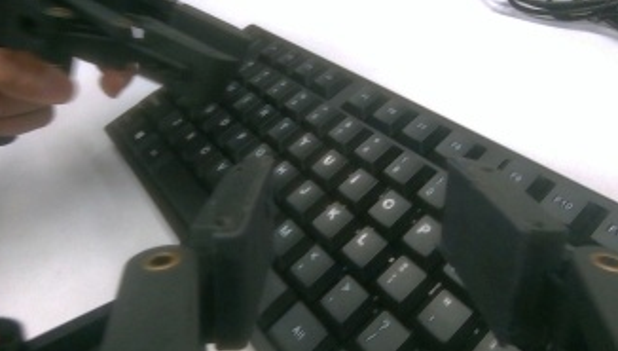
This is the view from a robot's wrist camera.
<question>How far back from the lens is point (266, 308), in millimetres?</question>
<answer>Its depth is about 156 mm.</answer>
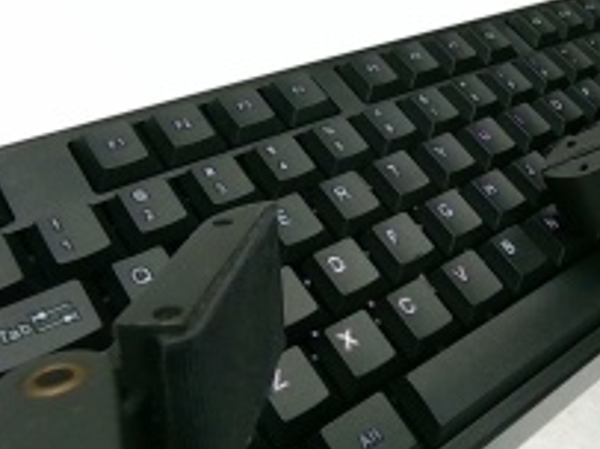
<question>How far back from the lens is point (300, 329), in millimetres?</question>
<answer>Its depth is about 153 mm.</answer>
